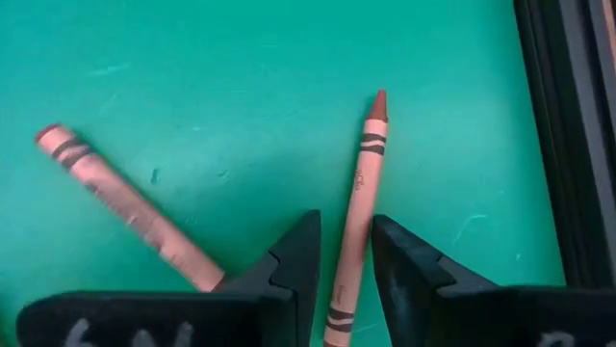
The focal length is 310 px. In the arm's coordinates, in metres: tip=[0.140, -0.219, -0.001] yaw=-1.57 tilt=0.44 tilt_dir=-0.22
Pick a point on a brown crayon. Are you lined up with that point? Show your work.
Brown crayon: at (356, 214)
Spot straight below the gripper: (340, 228)
Error right in the picture ≈ 0.004 m
Error up in the picture ≈ 0.006 m
Picture right, in the arm's axes = (cos(yaw), sin(yaw)) = (cos(-1.57), sin(-1.57)) = (0.001, -1.000)
Picture up, in the arm's axes = (-sin(yaw), cos(yaw)) = (1.000, 0.001)
Move = error right × picture right + error up × picture up = 0.004 × (0.001, -1.000) + 0.006 × (1.000, 0.001) = (0.006, -0.004) m
New position = tip + move = (0.140, -0.219) + (0.006, -0.004) = (0.146, -0.223) m
Length of the move = √(0.006² + (-0.004)²) = 0.007 m
Lined up (within 0.02 m)? 0.007 < 0.02, so yes
